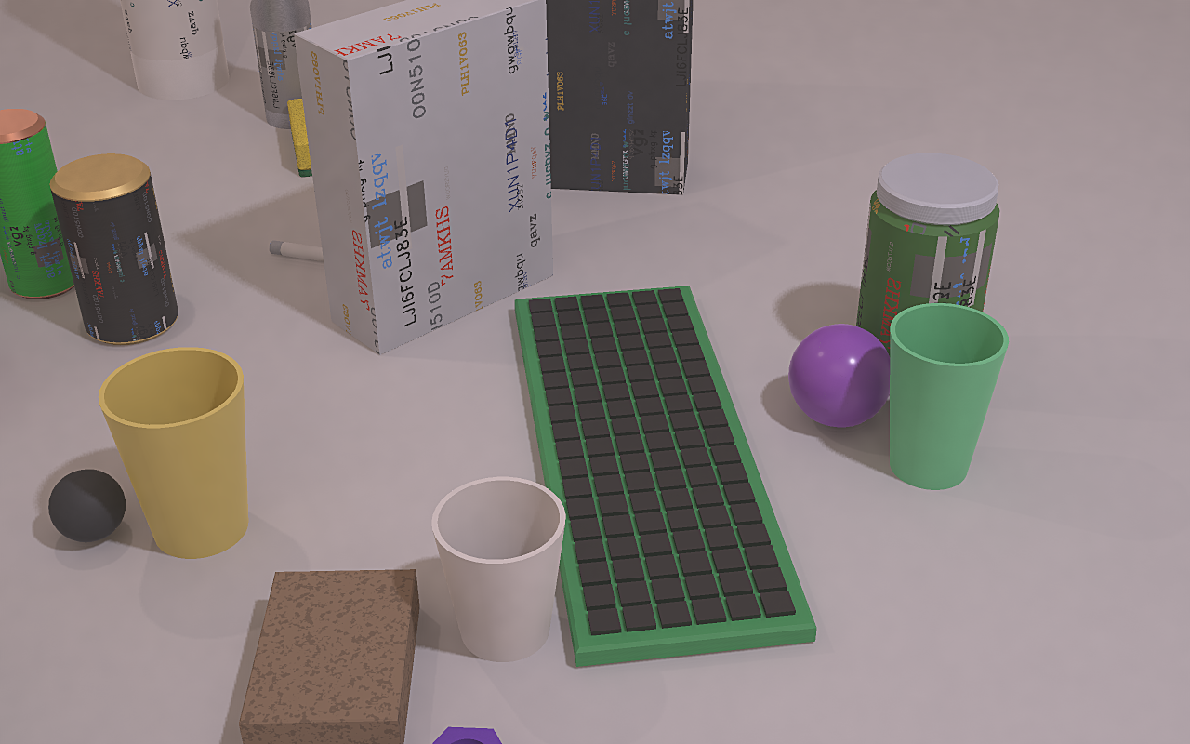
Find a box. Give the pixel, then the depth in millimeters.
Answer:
[429, 161], 967 millimeters

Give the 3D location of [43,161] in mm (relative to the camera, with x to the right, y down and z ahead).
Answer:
(-394, -150, 1026)

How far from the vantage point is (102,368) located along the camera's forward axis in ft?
3.28

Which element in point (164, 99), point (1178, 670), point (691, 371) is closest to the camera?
point (1178, 670)

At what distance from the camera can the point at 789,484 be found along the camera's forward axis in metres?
0.89

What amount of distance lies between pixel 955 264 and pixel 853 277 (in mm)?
196

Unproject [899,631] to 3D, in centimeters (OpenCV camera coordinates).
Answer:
(16.6, 14.1, 78.5)

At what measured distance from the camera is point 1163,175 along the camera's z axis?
1232mm

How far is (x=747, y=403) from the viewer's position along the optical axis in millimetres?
961

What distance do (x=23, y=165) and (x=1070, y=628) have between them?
29.83 inches

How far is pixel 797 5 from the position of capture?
5.170ft

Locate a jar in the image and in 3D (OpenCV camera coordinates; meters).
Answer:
(927, 238), at (0.206, -0.083, 0.892)

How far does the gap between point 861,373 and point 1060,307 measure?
0.802ft

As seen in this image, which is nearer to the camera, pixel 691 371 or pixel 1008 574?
pixel 1008 574

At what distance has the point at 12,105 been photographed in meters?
1.37

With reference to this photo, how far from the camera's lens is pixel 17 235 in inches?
41.01

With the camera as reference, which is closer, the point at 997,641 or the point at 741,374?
the point at 997,641

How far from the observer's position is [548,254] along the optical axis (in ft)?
3.56

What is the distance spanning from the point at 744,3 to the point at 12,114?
83.2 cm
